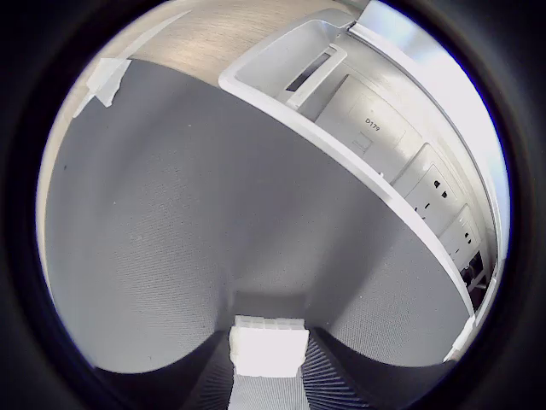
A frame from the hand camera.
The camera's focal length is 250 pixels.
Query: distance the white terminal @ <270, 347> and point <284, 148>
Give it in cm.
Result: About 6.3 centimeters, straight-line.
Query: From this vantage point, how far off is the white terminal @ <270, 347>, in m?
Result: Approximately 0.061 meters.
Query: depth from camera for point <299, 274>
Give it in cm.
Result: I'd estimate 7.6 centimeters.
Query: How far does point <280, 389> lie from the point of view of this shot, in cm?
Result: Maybe 7.5 centimeters.
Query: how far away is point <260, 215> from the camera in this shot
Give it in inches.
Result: 3.0 inches or so.
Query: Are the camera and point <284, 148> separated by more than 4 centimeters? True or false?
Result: true
